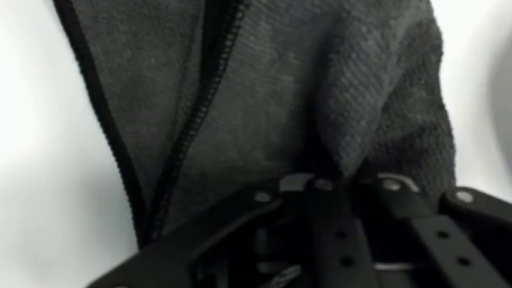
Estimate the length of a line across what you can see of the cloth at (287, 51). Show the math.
True span ~ 12.8 cm
Opposite edges: (85, 84), (438, 28)
Span in the image = sqrt((438 - 85)**2 + (84 - 28)**2) = 357 px
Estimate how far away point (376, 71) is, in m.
0.132
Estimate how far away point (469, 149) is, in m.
0.176
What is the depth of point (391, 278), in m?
0.093
